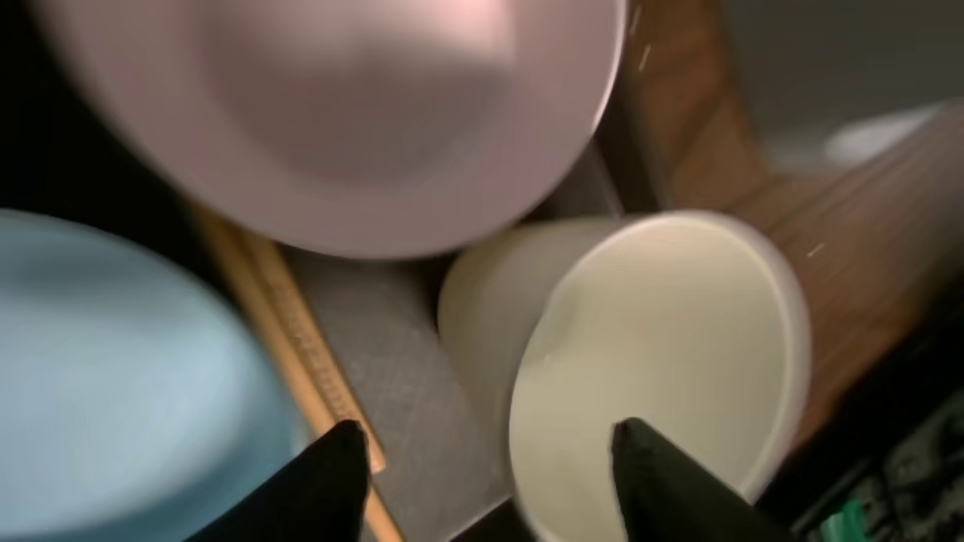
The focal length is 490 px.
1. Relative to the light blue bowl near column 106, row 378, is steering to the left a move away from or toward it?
Toward
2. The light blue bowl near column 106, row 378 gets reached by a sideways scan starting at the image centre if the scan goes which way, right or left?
Left
